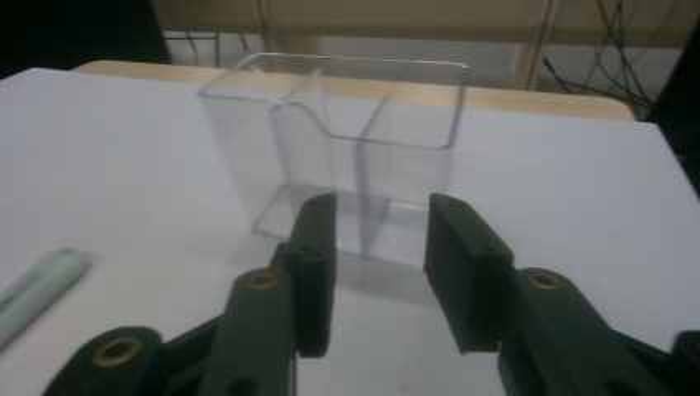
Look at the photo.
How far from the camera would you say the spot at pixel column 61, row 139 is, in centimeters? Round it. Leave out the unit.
37
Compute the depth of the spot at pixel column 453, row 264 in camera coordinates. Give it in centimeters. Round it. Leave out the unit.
8
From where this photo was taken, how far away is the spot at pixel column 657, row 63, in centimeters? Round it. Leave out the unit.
139
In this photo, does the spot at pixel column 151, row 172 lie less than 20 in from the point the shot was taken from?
Yes
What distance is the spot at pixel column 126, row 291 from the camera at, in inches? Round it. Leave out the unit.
9
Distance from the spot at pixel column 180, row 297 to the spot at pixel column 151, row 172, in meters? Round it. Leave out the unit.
0.15
